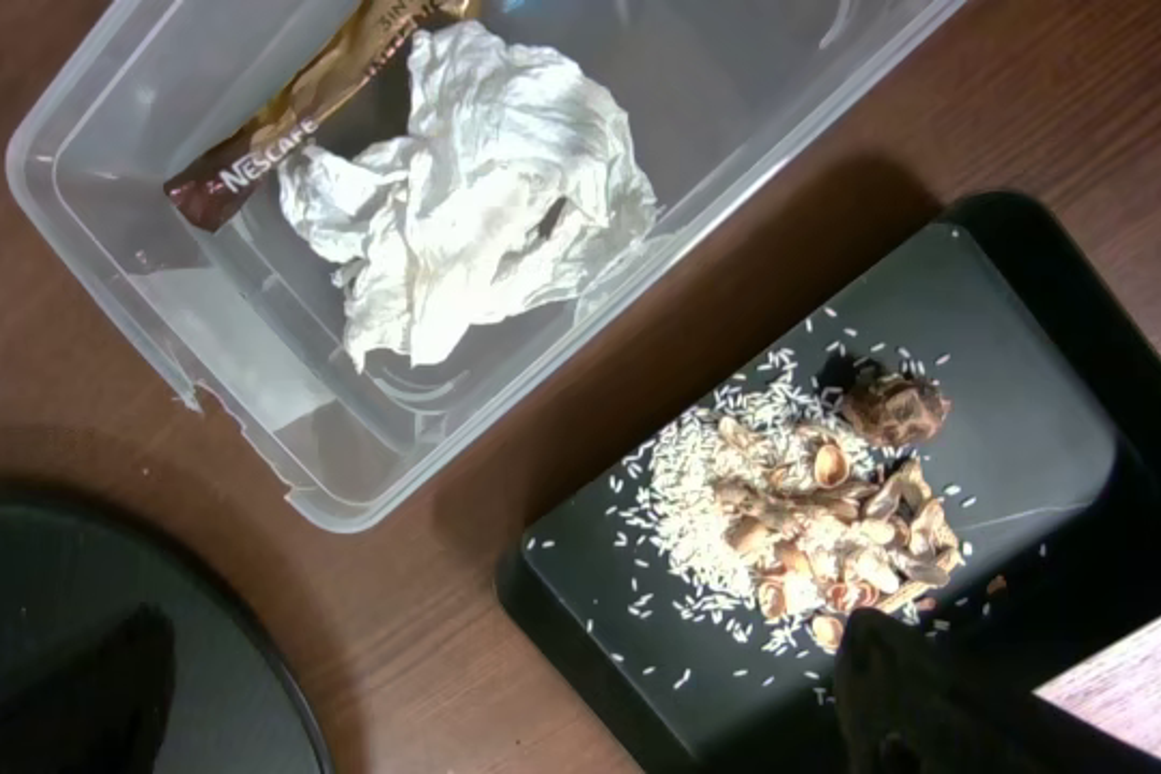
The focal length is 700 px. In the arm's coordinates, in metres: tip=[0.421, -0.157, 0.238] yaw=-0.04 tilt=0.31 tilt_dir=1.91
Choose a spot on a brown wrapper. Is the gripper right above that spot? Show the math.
Brown wrapper: pixel (209, 190)
Where the gripper would land: (564, 388)
Gap right in the picture: about -0.153 m
Gap up in the picture: about 0.089 m
Picture right, in the arm's axes = (cos(yaw), sin(yaw)) = (cos(-0.04), sin(-0.04)) = (0.999, -0.040)
Picture up, in the arm's axes = (-sin(yaw), cos(yaw)) = (0.040, 0.999)
Move = gap right * picture right + gap up * picture up = -0.153 * (0.999, -0.040) + 0.089 * (0.040, 0.999) = (-0.149, 0.095) m
New position = tip + move = (0.421, -0.157) + (-0.149, 0.095) = (0.272, -0.062) m
Distance to move = sqrt((-0.149)^2 + 0.095^2) = 0.177 m
Lined up (within 0.02 m)? 0.177 >= 0.02, so no
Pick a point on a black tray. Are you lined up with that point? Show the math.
Black tray: pixel (1069, 428)
Where the gripper would land: (564, 388)
Gap right in the picture: about 0.225 m
Gap up in the picture: about -0.012 m
Picture right, in the arm's axes = (cos(yaw), sin(yaw)) = (cos(-0.04), sin(-0.04)) = (0.999, -0.040)
Picture up, in the arm's axes = (-sin(yaw), cos(yaw)) = (0.040, 0.999)
Move = gap right * picture right + gap up * picture up = 0.225 * (0.999, -0.040) + (-0.012) * (0.040, 0.999) = (0.224, -0.021) m
New position = tip + move = (0.421, -0.157) + (0.224, -0.021) = (0.645, -0.178) m
Distance to move = sqrt(0.224^2 + (-0.021)^2) = 0.225 m
Lined up (within 0.02 m)? 0.225 >= 0.02, so no
